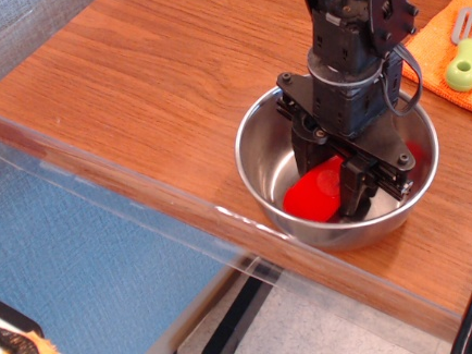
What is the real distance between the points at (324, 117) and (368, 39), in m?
0.064
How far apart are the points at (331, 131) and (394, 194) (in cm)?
5.0
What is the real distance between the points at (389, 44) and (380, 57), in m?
0.008
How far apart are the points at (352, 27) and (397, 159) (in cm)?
8.5
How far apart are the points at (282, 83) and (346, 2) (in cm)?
8.9
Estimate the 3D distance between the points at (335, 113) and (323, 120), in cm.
1.5
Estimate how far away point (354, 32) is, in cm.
31.4
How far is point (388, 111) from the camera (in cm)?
38.3
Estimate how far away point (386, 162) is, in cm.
35.6
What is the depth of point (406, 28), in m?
0.337
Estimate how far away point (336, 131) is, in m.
0.367
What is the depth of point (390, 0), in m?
0.306
